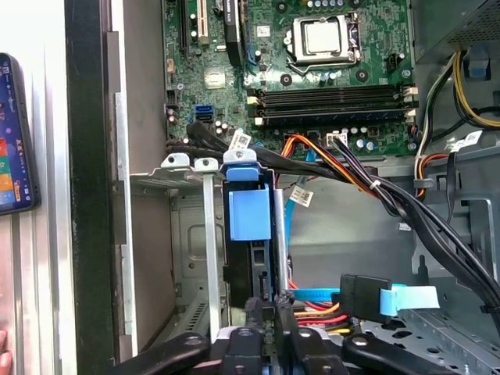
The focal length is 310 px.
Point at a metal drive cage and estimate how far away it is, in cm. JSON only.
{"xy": [181, 233], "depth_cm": 31.5}
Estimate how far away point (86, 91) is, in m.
0.148
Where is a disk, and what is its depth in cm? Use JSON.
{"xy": [248, 216], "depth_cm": 16.1}
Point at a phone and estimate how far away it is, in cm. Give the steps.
Position in the image: (15, 133)
Endpoints: (20, 76), (20, 211)
Apparent size = 211 − 76 = 135 px
Real size ≈ 14.4 cm
Depth = focal length × real size ÷ apparent size = 310 × 14.4 ÷ 135 = 33.1 cm
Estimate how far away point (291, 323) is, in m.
0.125
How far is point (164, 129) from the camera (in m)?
0.299
